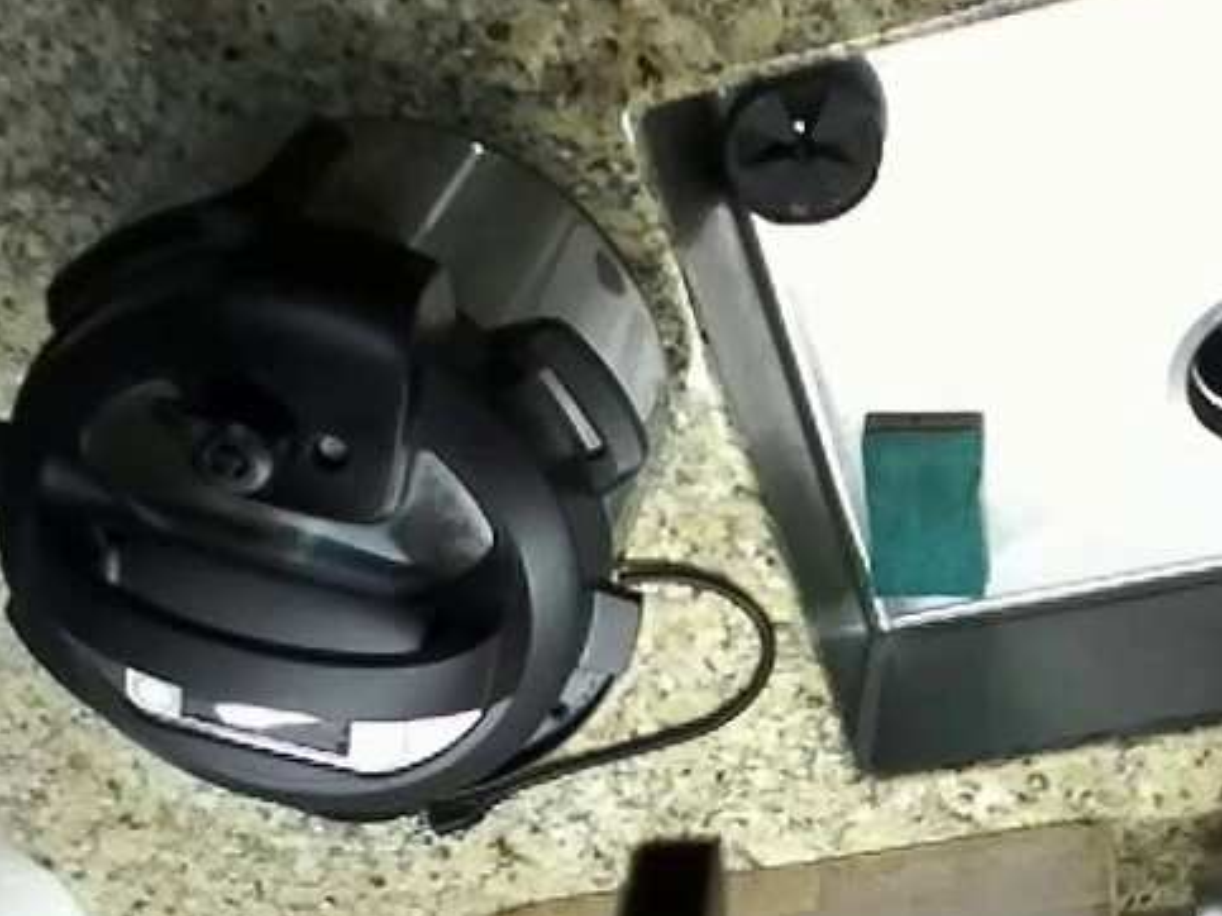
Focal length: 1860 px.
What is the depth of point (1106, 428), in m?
1.06
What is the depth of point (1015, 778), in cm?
105.1
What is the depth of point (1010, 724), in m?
1.07
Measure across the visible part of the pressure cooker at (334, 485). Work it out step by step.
Physical size ≈ 30.1 cm
Edges: (102, 718), (593, 227)
Size in the image = √((593 - 102)² + (718 - 227)²) = 694 px
